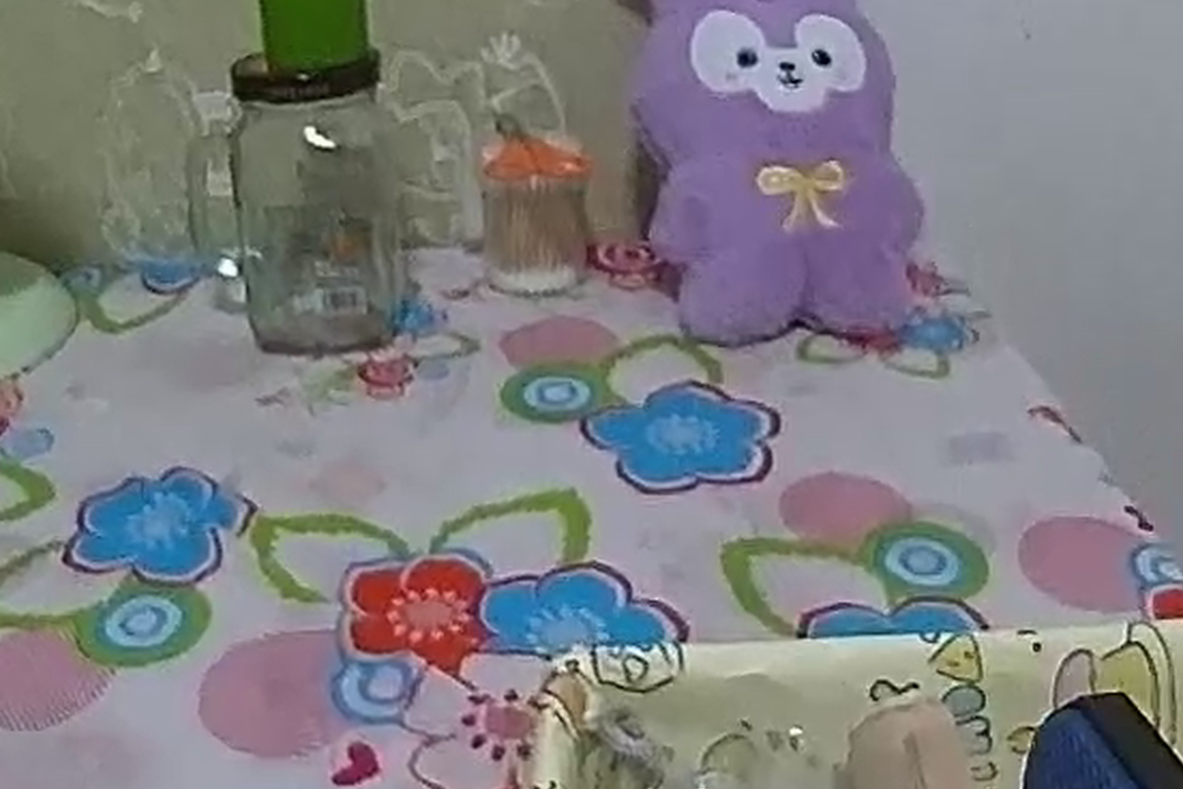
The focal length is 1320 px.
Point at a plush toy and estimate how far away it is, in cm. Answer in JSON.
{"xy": [789, 217], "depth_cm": 61.8}
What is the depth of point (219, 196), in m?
0.768
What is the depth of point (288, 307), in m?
0.638
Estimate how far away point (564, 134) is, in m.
0.754
